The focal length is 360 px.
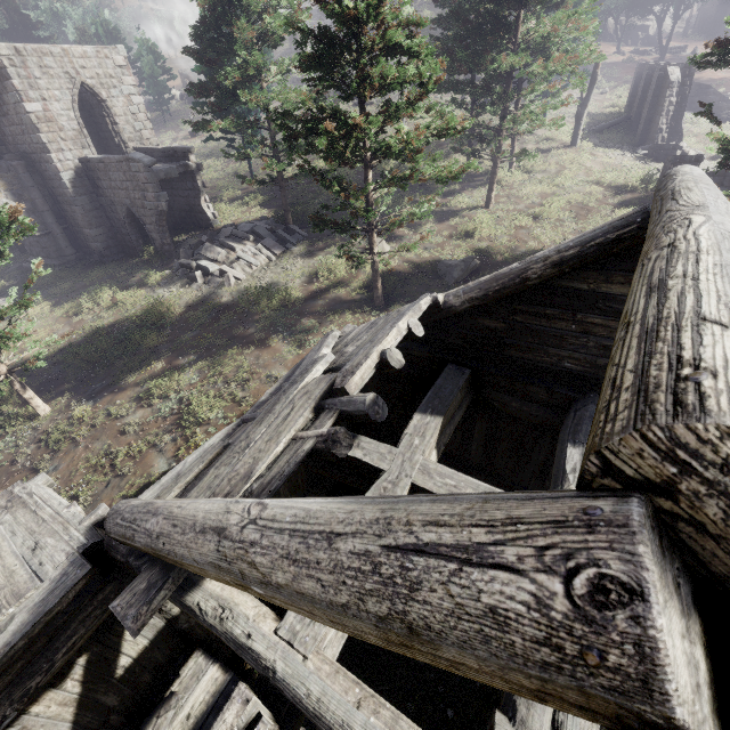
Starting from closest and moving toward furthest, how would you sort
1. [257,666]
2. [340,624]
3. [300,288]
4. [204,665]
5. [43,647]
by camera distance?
[340,624] < [257,666] < [43,647] < [204,665] < [300,288]

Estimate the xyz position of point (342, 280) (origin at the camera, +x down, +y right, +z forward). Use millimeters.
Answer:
(-3561, -932, 15297)

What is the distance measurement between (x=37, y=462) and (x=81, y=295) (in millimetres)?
9930

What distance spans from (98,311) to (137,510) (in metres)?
18.0

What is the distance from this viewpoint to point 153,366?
41.9 feet

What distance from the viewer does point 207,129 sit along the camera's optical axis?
14.9 metres

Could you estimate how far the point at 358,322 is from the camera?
13188 millimetres

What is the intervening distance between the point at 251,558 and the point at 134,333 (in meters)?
16.8

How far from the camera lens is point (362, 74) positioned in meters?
9.30

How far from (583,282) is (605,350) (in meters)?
1.02

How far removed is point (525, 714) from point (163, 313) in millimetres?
17339

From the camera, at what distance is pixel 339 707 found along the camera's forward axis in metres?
2.76

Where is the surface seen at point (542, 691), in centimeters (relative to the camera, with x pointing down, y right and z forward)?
(71, 39, 80)

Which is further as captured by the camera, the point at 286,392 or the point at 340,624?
the point at 286,392

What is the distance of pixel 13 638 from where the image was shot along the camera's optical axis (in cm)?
339

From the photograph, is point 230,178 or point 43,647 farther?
point 230,178

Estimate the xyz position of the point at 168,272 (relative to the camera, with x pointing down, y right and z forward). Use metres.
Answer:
(-4.75, -10.06, 18.66)

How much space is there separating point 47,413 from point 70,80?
683 inches

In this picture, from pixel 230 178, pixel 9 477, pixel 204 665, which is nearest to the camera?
pixel 204 665

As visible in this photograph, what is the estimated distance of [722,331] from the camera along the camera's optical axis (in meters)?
0.88

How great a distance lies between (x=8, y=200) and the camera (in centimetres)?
1916

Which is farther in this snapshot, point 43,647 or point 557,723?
point 43,647

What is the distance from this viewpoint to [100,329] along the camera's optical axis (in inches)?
615
